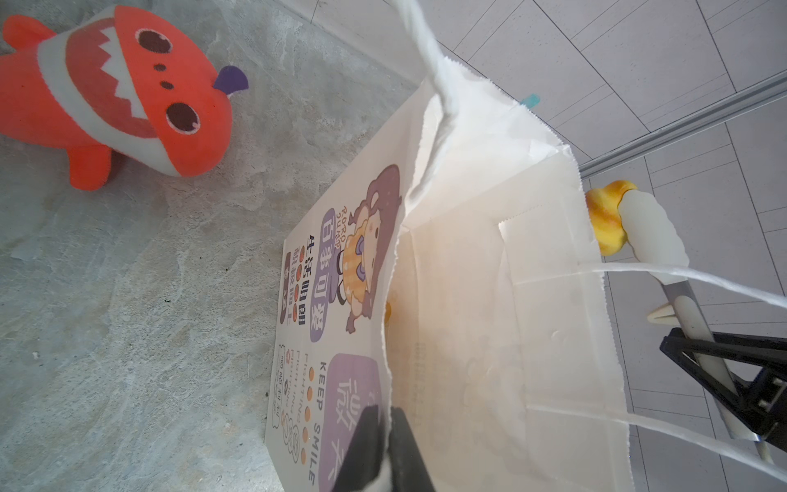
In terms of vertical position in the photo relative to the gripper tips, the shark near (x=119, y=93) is further up.
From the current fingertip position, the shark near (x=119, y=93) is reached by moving 19.7 cm to the left, 9.6 cm up and 17.6 cm forward.
